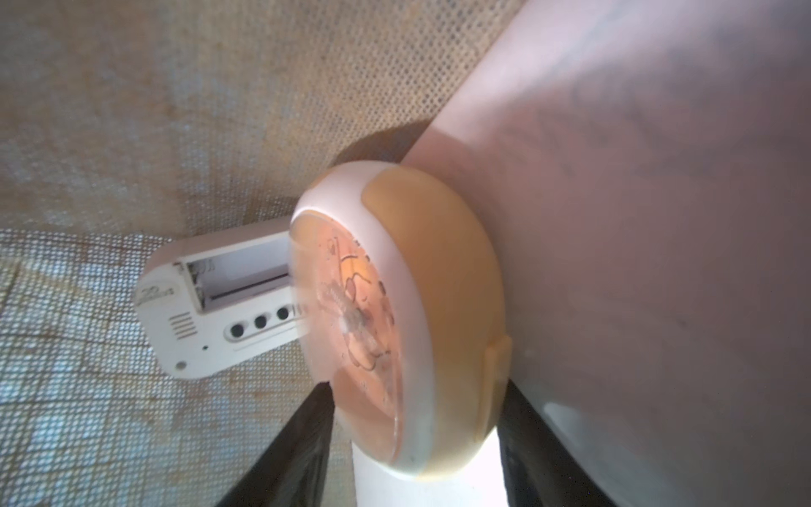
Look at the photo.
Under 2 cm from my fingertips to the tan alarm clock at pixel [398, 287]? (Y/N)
N.
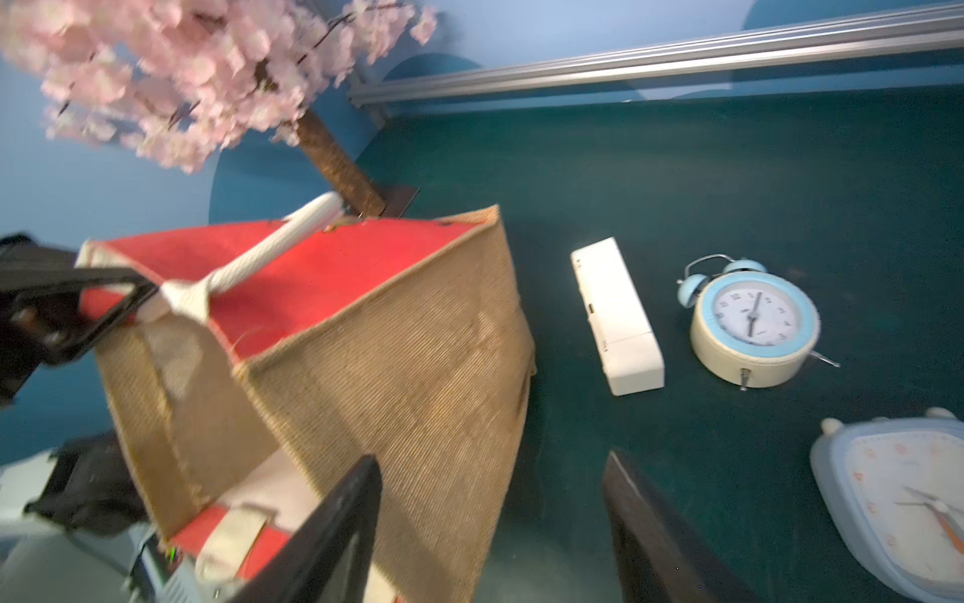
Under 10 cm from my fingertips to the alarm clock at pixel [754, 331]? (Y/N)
N.
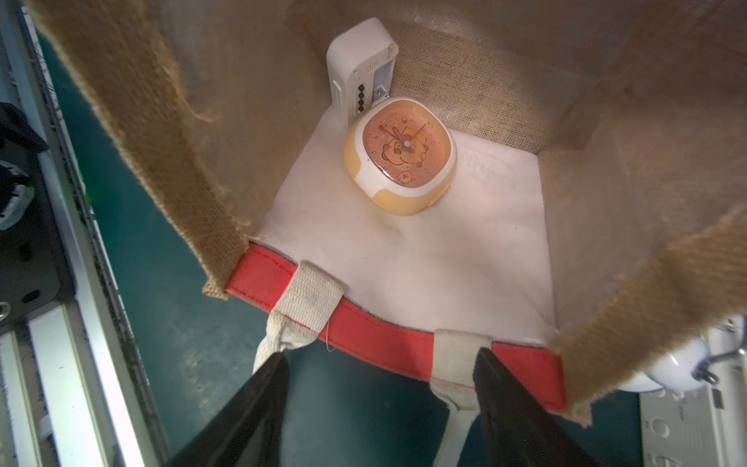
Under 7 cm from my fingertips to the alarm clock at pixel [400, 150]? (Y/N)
N.
